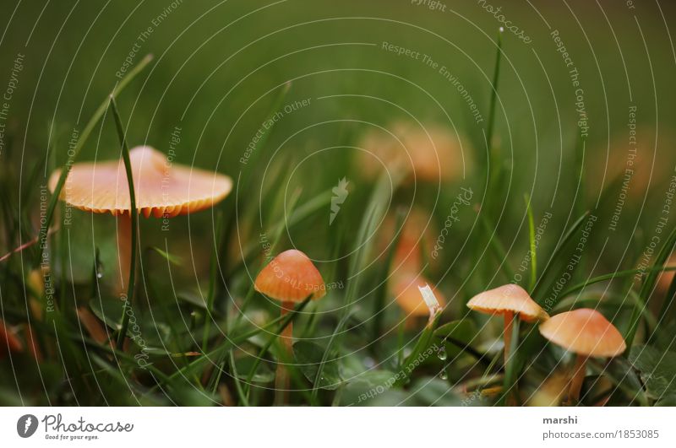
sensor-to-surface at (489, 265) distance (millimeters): 205
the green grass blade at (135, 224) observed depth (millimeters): 172
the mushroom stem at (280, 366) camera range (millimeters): 170
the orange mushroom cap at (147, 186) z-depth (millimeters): 181
